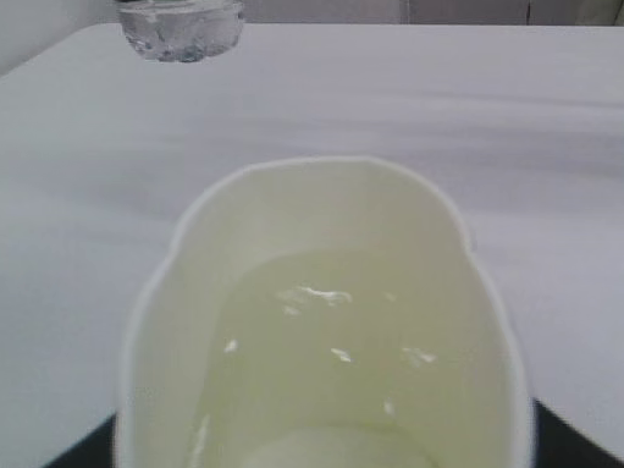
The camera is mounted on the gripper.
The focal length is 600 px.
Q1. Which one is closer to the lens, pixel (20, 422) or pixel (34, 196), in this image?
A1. pixel (20, 422)

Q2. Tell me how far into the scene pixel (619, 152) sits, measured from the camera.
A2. 14.0 in

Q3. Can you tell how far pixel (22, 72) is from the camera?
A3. 22.3 in

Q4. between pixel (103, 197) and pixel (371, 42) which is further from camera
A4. pixel (371, 42)

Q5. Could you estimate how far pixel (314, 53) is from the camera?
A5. 20.9 in

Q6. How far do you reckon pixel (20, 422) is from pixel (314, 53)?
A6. 15.3 in

